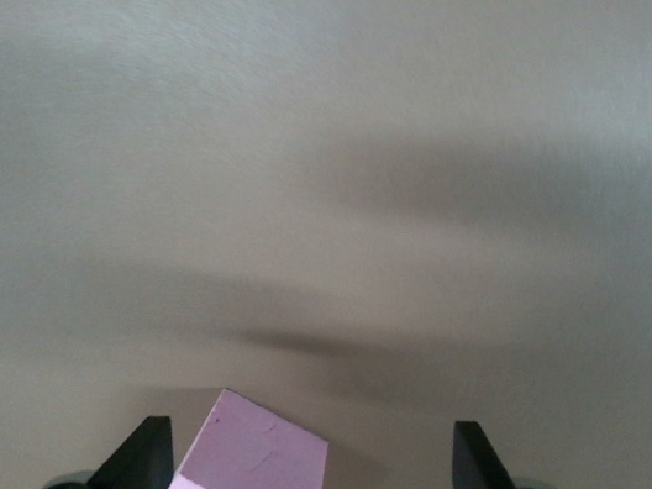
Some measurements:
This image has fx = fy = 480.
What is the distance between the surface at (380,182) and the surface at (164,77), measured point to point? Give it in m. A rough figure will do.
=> 0.10 m
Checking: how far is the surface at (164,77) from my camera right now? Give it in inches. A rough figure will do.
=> 8 in
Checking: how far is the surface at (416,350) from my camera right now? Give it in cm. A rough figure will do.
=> 22 cm
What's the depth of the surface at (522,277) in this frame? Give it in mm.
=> 209 mm
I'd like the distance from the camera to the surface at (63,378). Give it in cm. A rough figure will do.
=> 24 cm
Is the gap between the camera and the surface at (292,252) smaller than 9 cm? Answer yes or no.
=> No
